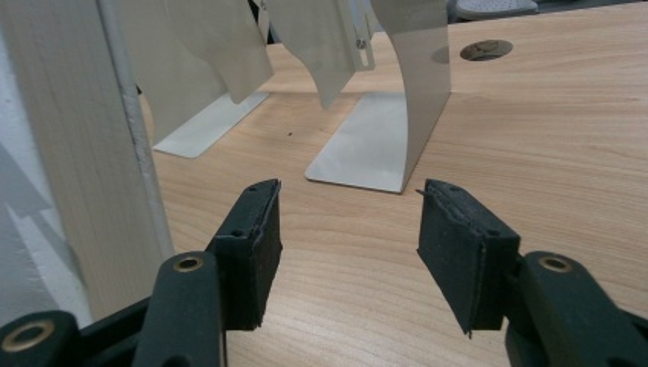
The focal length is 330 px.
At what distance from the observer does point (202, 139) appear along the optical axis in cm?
37.1

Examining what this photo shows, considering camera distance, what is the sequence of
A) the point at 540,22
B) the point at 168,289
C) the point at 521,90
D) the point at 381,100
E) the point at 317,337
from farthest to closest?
the point at 540,22 > the point at 381,100 > the point at 521,90 > the point at 317,337 > the point at 168,289

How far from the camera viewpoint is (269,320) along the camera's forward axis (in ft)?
0.60

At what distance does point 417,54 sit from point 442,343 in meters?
0.17

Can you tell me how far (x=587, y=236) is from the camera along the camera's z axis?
162mm

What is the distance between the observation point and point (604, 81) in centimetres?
24.3

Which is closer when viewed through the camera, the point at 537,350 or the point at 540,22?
the point at 537,350

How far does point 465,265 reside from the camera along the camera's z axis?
0.240 feet

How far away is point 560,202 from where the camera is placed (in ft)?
0.59

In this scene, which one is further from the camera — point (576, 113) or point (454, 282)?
point (576, 113)

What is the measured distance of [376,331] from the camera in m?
0.16

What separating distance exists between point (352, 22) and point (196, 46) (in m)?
0.15

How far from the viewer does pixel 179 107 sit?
40.8 cm

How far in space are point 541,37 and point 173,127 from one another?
16.24 inches

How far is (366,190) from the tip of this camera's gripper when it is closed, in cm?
12.2

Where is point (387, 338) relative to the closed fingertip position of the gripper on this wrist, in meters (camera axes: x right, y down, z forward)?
(0.021, 0.067, 0.044)

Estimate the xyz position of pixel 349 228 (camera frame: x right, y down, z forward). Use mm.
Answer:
(16, 29, 211)

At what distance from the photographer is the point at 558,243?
164 mm

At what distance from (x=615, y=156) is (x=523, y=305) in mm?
187

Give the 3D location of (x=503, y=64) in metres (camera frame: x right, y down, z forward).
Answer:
(0.166, -0.109, 0.304)

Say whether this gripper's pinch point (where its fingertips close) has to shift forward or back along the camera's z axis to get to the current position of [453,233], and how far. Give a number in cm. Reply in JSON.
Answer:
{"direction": "back", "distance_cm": 3.4}

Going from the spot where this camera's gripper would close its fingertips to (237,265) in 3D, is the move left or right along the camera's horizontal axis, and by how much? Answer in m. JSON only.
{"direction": "left", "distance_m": 0.027}

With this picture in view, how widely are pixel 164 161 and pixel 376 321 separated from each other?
11.71 inches

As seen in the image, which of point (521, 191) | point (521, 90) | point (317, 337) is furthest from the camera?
point (521, 90)

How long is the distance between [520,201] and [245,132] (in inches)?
10.46

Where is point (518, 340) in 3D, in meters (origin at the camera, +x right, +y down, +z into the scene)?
(0.038, 0.031, 0.064)

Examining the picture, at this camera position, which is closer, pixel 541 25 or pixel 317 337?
pixel 317 337
